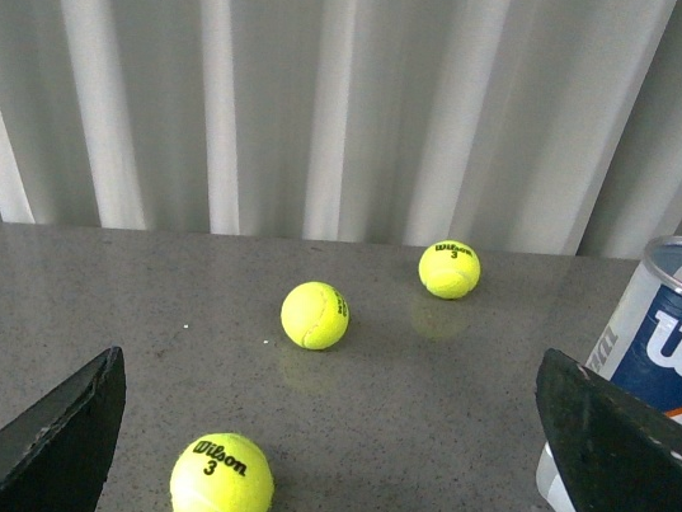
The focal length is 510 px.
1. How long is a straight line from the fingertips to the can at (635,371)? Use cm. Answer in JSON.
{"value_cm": 27.2}
